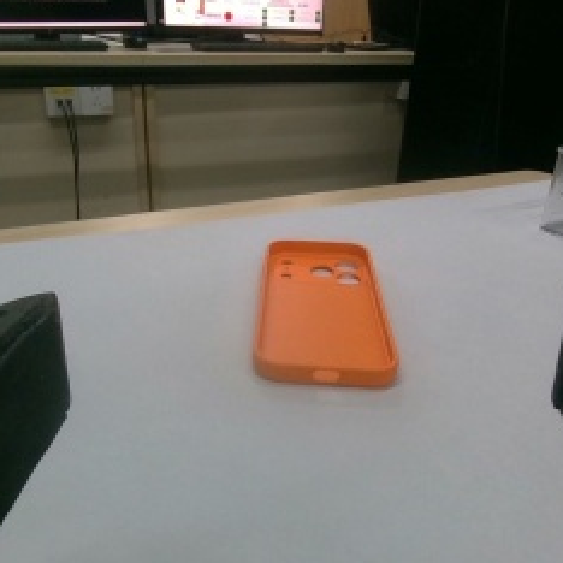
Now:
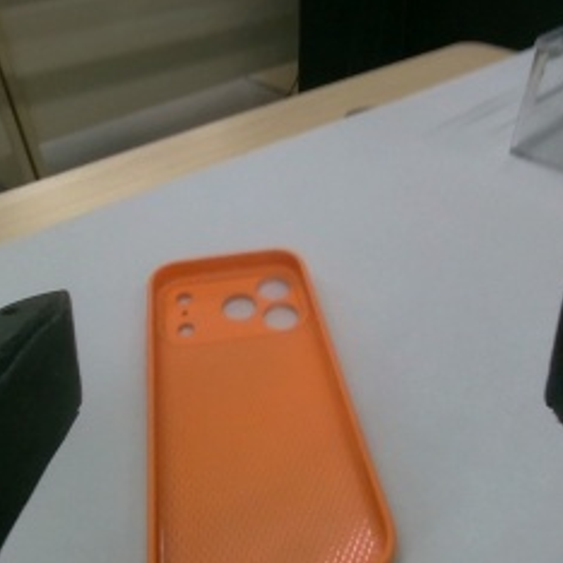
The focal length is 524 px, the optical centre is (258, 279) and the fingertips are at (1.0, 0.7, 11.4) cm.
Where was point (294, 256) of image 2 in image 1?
[365, 250]
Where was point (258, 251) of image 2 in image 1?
[342, 243]
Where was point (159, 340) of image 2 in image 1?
[269, 278]
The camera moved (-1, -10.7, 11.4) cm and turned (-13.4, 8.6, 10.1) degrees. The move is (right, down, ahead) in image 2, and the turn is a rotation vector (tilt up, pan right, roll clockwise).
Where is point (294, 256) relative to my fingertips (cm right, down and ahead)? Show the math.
In image 1: (365, 250)
Lens distortion: small
Corrected for the turn = (365, 250) rotated by (13.4, -8.6, -10.1) degrees = (270, 113)
Disparity in y = 113 - 256 = -143 px
Pixels from centre = 113 - 279 = -166 px
Depth = (focal length · move down - pixels from centre · move ahead) / disparity = (524 · (-10.7) - (-166) · 11.4) / (-143) = (-5606.8 - (-1892.4)) / (-143) = -3714.4 / (-143) = 26.0 cm
Right of the camera = (x - centre x) · depth / focal length = (294 - 258) · 26.0 / 524 = 1.8 cm
Down from the camera = (y - centre y) · depth / focal length = (256 - 279) · 26.0 / 524 = -1.1 cm
From the fingertips = (right, down, depth) - fingertips = (1.8, -1.1, 26.0) - (1.0, 0.7, 11.4) = (0.8, -1.8, 14.6) cm
Between the fingers? no
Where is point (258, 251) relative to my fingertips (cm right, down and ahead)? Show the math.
In image 1: (342, 243)
Lens distortion: small
Corrected for the turn = (342, 243) rotated by (13.4, -8.6, -10.1) degrees = (246, 109)
Disparity in y = 109 - 251 = -142 px
Pixels from centre = 109 - 279 = -170 px
Depth = (focal length · move down - pixels from centre · move ahead) / disparity = (524 · (-10.7) - (-170) · 11.4) / (-142) = (-5606.8 - (-1938)) / (-142) = -3668.8 / (-142) = 25.8 cm
Right of the camera = (x - centre x) · depth / focal length = (258 - 258) · 25.8 / 524 = 0.0 cm
Down from the camera = (y - centre y) · depth / focal length = (251 - 279) · 25.8 / 524 = -1.4 cm
From the fingertips = (right, down, depth) - fingertips = (0.0, -1.4, 25.8) - (1.0, 0.7, 11.4) = (-1.0, -2.1, 14.4) cm
Between the fingers? no
